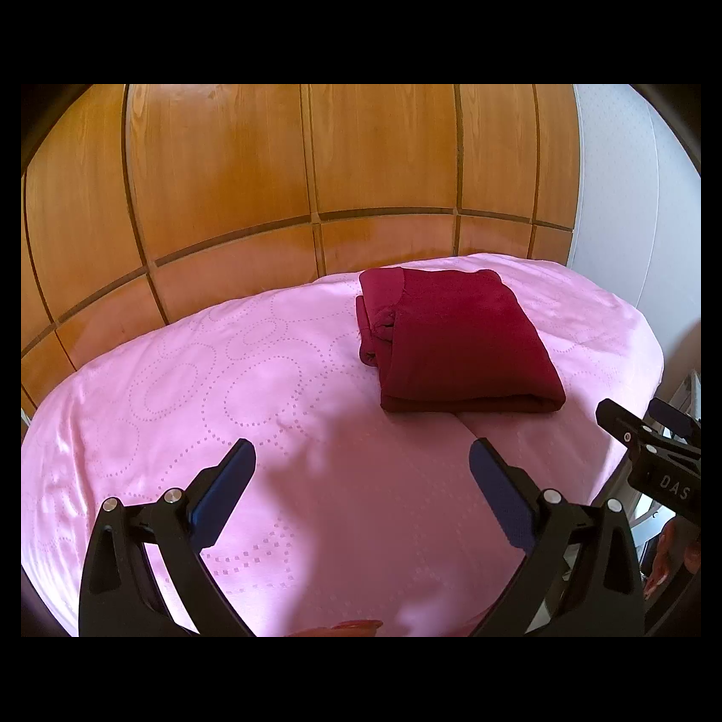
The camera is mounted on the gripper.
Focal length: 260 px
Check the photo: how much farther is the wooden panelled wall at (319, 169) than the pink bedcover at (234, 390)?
Something like 113 millimetres.

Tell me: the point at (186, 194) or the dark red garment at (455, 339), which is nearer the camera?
The closer one is the dark red garment at (455, 339).

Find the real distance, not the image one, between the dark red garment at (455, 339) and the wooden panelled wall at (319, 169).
About 418 millimetres.

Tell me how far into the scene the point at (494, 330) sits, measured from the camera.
About 273 millimetres.

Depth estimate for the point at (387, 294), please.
Looks like 321 millimetres.

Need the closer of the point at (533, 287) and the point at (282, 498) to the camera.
The point at (282, 498), it seems.

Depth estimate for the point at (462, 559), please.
140 millimetres, roughly.

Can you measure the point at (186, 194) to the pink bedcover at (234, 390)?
Approximately 391 millimetres.

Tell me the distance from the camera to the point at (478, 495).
Roughly 179 millimetres.

